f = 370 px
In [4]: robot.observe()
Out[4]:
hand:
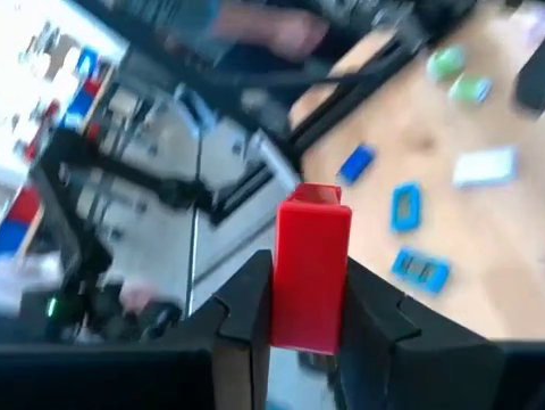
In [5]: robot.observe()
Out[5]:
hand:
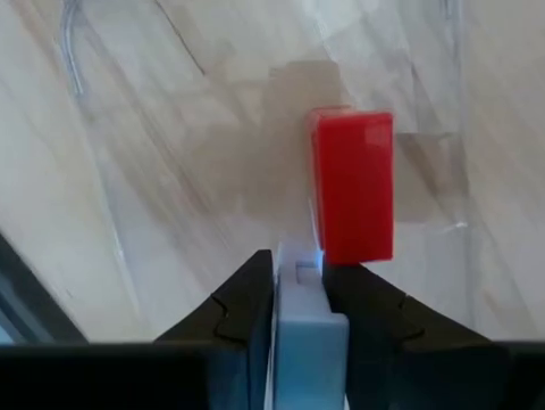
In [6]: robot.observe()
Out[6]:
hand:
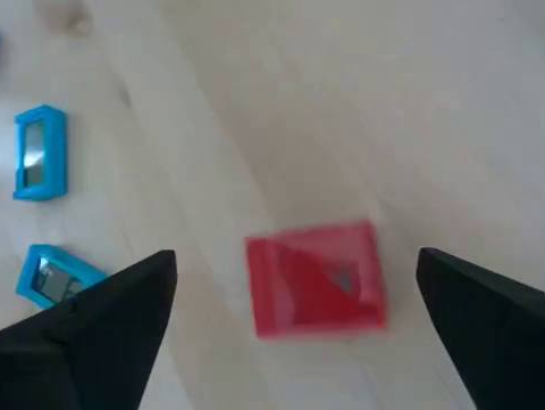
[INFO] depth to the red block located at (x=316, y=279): 15 centimeters.
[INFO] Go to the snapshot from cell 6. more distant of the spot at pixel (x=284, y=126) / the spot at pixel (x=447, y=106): The spot at pixel (x=284, y=126).
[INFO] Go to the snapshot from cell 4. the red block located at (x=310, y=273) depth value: 8 centimeters.
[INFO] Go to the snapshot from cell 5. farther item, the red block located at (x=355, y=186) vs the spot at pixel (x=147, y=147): The spot at pixel (x=147, y=147).
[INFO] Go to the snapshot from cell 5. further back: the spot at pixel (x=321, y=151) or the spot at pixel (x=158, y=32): The spot at pixel (x=158, y=32).
